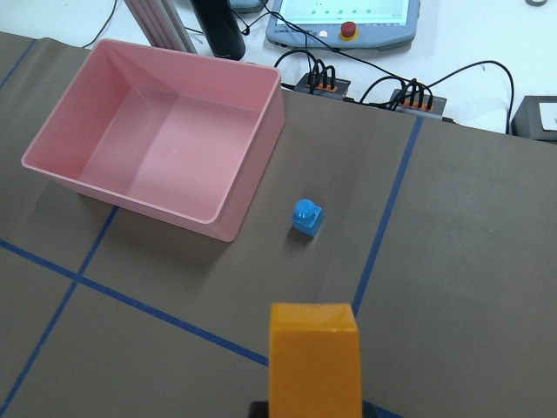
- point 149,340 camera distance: 0.539 m.
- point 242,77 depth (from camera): 0.598 m.
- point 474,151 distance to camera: 0.562 m.
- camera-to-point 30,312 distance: 0.590 m.
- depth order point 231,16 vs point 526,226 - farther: Point 231,16.
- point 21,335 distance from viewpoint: 0.577 m.
